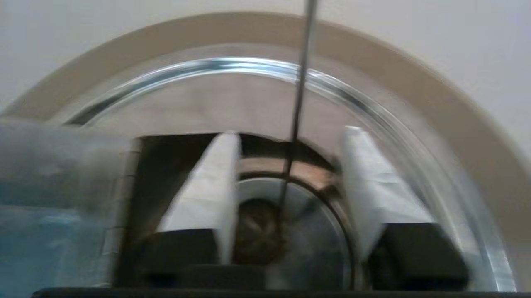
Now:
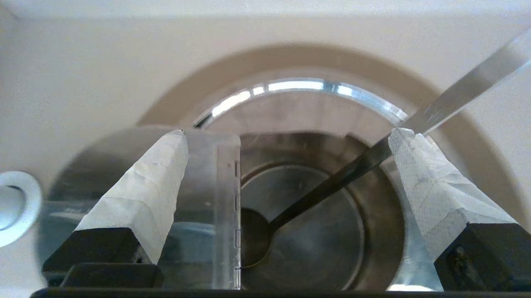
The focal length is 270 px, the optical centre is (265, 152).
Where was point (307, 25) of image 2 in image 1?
out of view
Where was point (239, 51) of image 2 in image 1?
[162, 20]
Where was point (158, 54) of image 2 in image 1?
[56, 25]
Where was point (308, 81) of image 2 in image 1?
[247, 58]
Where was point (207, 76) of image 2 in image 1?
[111, 52]
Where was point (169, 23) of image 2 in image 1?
out of view
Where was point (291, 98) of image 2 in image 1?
[218, 83]
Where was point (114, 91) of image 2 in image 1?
out of view
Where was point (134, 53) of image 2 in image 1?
[26, 23]
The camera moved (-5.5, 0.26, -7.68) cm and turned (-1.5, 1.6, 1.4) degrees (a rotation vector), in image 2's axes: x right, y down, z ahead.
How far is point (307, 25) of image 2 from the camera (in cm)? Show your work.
Match in image 1: out of view, so can't triangulate
Depth by eye ≈ 26.2 cm
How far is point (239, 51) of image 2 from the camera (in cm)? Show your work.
Match in image 1: (162, 20)
Lens distortion: small
Without the rotation = (162, 20) rotated by (1.5, -1.6, -1.4) degrees = (148, 12)
Parallax in x = 148 - 239 = -91 px
Pixels from centre = 148 - 265 = -117 px
Depth = (focal length × move right - pixels from centre × move ahead) / parallax = (270 × (-5.5) - (-117) × (-7.68)) / (-91) = (-1485 - 898.56) / (-91) = -2383.56 / (-91) = 26.2 cm
